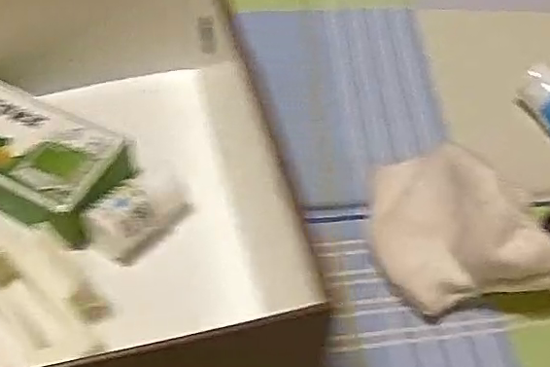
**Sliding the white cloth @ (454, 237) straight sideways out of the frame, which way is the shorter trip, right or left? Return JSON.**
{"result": "right"}

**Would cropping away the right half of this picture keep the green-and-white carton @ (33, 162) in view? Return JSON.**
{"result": "yes"}

